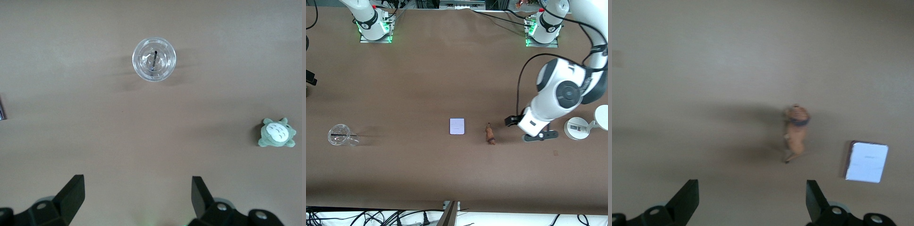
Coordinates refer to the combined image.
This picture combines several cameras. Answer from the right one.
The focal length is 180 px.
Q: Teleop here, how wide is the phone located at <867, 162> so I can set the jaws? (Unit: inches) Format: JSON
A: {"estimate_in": 3.3}
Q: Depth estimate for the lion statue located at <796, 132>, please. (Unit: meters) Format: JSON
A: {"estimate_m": 0.320}
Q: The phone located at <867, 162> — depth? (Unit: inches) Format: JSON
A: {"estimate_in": 15.3}
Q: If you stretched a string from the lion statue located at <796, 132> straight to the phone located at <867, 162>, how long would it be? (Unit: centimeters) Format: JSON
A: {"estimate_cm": 19.2}
